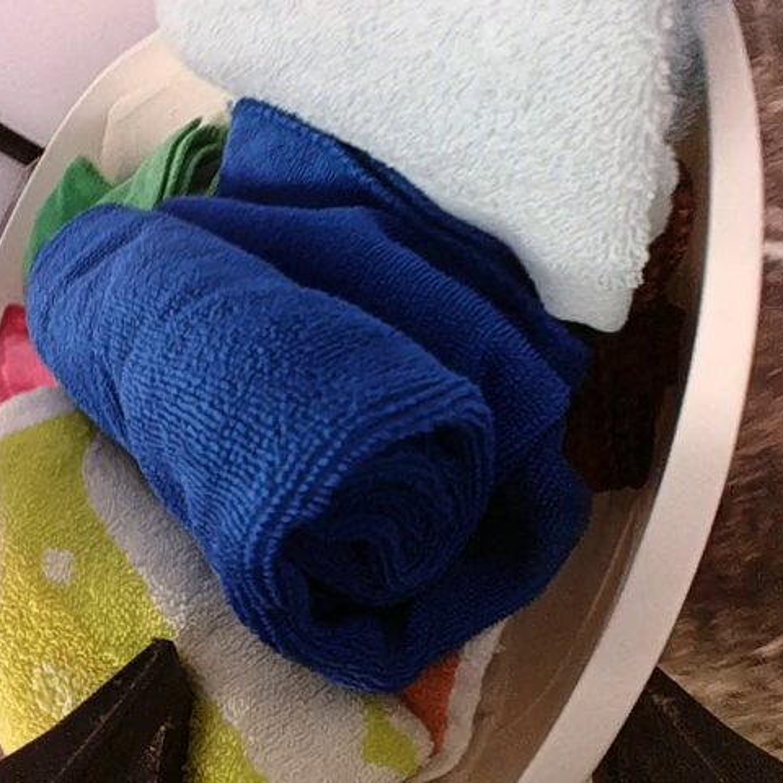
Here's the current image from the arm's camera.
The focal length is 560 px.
Looking through the wrist camera, the vertical separation between the gripper's forward line and the yellow roll seen at (26, 604) is 1.1 centimeters up.
The TCP must translate sideways to align with the yellow roll seen at (26, 604), by 7.1 centimeters left.
In camera coordinates, the yellow roll seen at (26, 604) has a depth of 9.0 centimeters.
